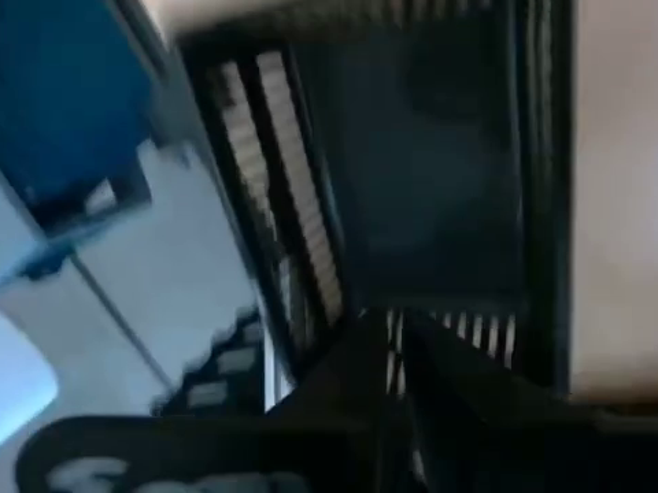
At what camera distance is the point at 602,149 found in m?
0.151

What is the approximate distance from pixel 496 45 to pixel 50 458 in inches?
6.44

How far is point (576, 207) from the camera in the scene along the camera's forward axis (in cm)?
16.3

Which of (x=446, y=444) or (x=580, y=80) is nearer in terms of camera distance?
(x=446, y=444)

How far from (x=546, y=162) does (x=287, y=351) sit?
148 mm

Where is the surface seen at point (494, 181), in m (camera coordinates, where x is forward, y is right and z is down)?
(0.173, 0.066, -0.026)

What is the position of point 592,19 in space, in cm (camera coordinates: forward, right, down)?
(13.5, 8.3, -7.2)

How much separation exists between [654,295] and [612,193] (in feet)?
0.150

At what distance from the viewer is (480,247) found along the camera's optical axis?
0.189m

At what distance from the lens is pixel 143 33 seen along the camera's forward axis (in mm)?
207

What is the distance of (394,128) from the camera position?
7.13 inches

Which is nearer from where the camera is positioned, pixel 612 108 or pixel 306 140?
pixel 612 108

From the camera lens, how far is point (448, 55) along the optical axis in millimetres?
158

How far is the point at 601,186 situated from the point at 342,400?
14.3 centimetres

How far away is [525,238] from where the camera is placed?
0.178 meters

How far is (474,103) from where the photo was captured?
0.162 metres

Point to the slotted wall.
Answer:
[391,326]

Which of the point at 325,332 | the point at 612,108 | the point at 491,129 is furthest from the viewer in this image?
the point at 325,332
